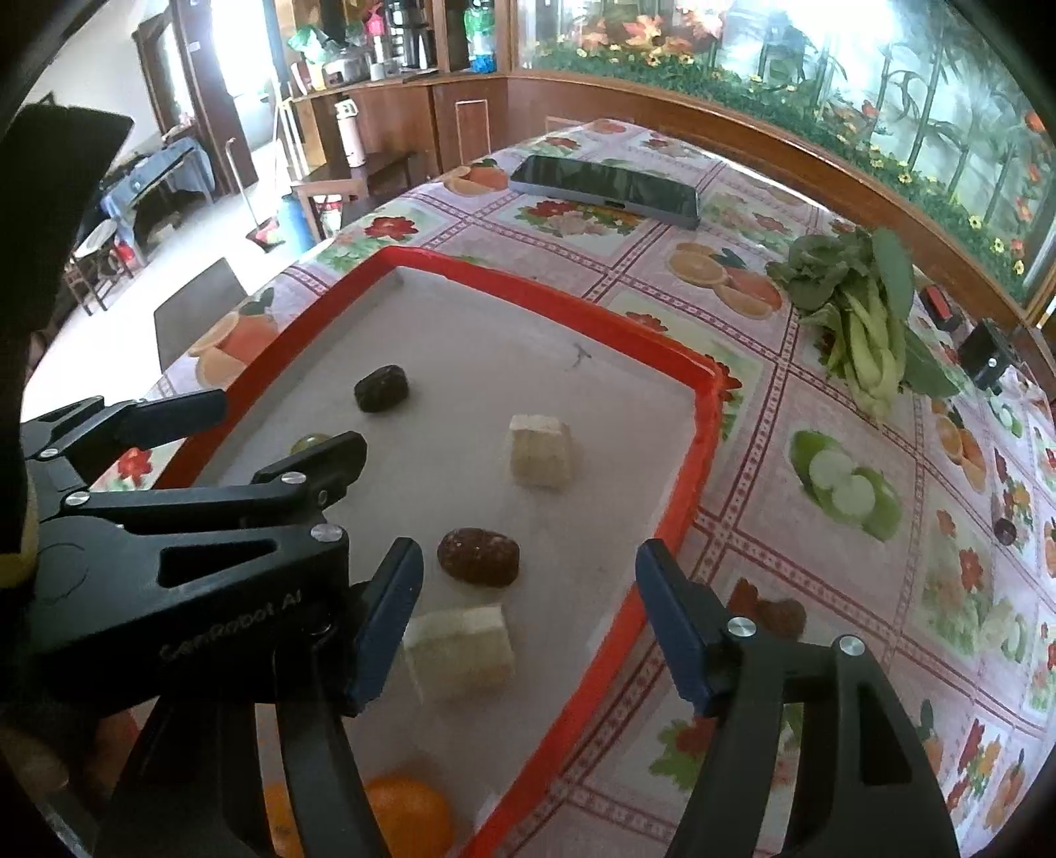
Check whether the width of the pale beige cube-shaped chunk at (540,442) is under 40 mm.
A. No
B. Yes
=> B
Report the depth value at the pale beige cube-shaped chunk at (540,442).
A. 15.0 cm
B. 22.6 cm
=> A
